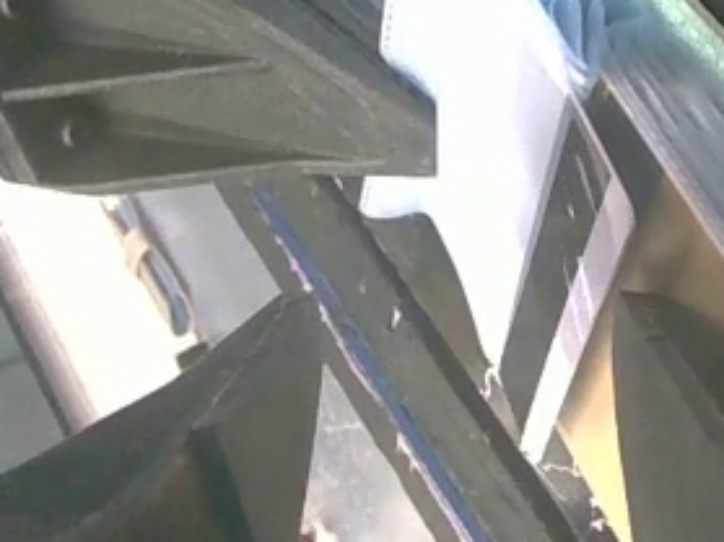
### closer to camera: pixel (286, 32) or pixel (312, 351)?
pixel (312, 351)

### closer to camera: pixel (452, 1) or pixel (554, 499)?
pixel (452, 1)

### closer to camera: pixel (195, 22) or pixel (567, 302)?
pixel (567, 302)

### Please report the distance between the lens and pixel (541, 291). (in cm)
17.5 centimeters

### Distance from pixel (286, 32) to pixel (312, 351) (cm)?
6.8 centimeters

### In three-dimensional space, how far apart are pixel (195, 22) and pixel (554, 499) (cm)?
15.3 centimeters

